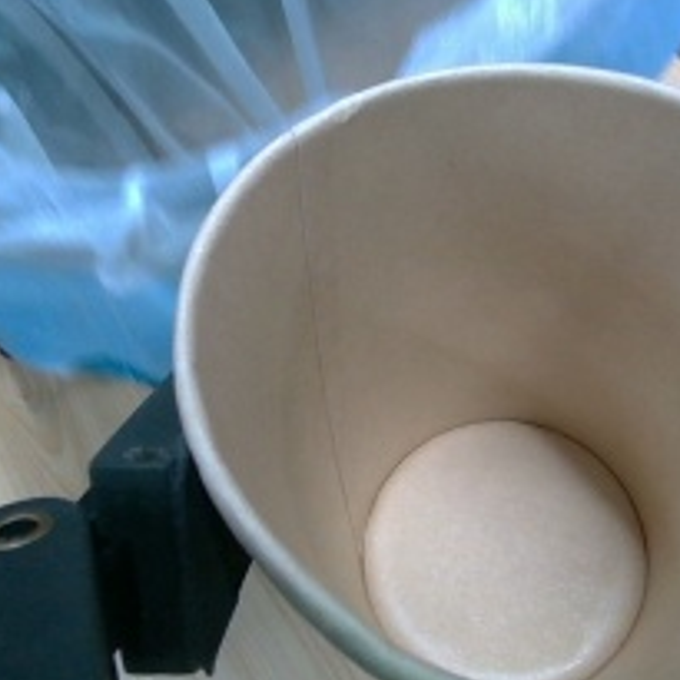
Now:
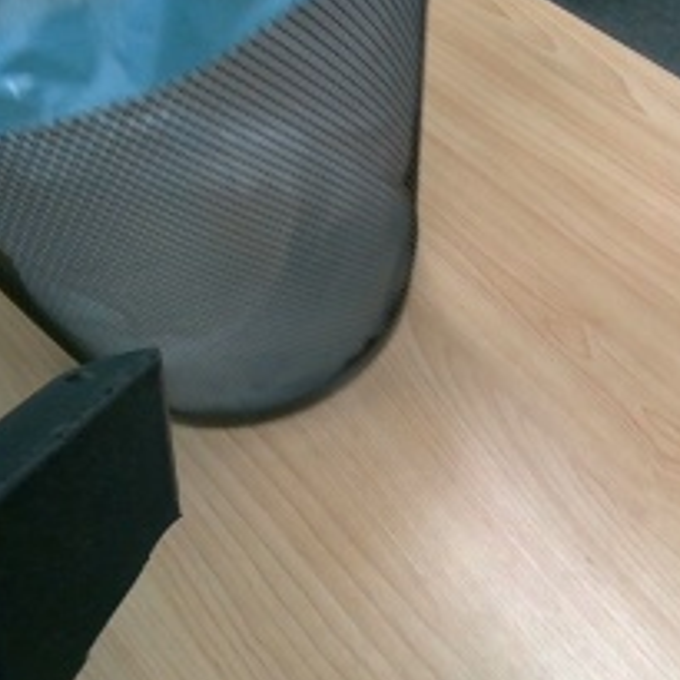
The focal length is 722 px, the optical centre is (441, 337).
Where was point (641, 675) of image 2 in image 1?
out of view
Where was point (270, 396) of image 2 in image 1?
hidden
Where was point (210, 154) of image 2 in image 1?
hidden
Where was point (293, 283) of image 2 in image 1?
hidden
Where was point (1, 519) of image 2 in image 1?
on the gripper
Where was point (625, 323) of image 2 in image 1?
out of view
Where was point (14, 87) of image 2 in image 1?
hidden
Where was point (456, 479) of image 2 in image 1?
hidden
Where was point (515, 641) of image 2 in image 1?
out of view
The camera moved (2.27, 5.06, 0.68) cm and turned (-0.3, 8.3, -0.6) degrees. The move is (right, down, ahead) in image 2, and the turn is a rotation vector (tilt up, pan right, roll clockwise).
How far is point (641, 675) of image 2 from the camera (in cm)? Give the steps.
Match in image 1: out of view, so can't triangulate
Depth by eye ≈ 29.7 cm
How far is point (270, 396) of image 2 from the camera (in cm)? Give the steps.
Match in image 1: hidden, so can't triangulate
Depth by eye ≈ 34.7 cm
